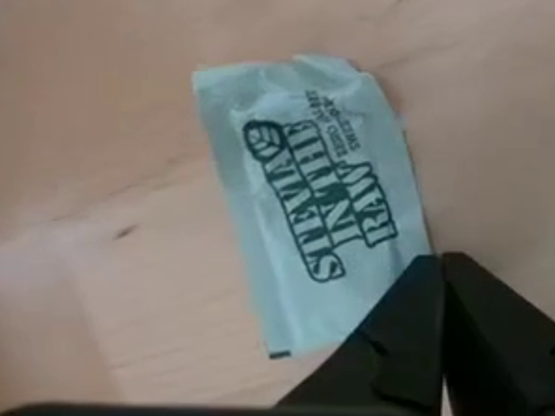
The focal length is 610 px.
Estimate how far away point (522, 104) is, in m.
0.102
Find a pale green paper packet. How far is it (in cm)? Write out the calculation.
Location: (306, 132)
Edge pixels: (233, 217), (411, 165)
Span in the image = sqrt((411 - 233)^2 + (217 - 165)^2) = 185 px
Physical span ≈ 3.4 cm
Distance from the camera = focal length * physical span / span in the image = 610 * 3.4 / 185 = 11.2 cm
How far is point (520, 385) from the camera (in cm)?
6.1
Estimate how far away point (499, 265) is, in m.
0.107
